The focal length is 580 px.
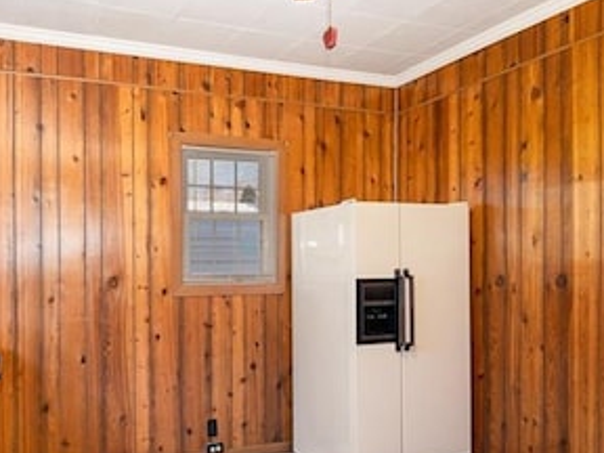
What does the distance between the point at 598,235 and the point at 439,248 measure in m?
0.88

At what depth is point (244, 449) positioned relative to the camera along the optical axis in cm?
385

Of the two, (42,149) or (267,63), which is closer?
(42,149)

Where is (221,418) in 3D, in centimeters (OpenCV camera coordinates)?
(-56, 131, 381)

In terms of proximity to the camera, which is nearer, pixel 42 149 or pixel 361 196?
pixel 42 149

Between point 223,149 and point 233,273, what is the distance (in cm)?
85

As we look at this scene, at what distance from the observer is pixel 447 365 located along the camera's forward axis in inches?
148

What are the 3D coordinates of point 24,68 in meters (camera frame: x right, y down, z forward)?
(-1.69, -0.95, 3.40)

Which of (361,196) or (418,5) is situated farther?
(361,196)

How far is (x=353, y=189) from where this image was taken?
447cm

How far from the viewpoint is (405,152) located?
460 centimetres

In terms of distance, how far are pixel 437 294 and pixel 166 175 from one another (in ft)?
6.20

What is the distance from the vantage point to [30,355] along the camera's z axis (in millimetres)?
3263

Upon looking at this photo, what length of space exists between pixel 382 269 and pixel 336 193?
0.98 metres

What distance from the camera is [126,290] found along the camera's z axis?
3.59 meters

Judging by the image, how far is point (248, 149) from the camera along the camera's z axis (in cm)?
408

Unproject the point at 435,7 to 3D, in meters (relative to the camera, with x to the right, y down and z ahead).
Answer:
(0.70, -1.20, 3.52)

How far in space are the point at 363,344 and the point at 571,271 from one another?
3.81 feet

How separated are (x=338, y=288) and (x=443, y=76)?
172cm

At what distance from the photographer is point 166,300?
12.2 ft

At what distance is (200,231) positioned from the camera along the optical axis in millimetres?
3929
